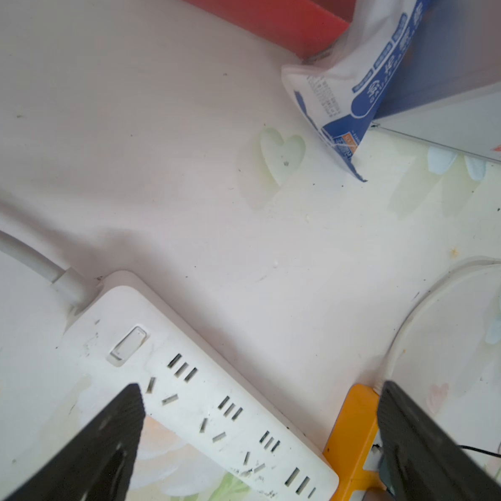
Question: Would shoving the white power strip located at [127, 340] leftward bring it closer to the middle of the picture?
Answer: no

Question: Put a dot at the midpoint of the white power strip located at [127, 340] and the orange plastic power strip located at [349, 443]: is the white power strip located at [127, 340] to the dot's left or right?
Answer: left

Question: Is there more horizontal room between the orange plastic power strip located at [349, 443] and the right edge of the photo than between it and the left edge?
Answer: no

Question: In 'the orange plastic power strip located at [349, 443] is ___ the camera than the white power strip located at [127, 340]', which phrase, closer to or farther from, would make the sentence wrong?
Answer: closer to

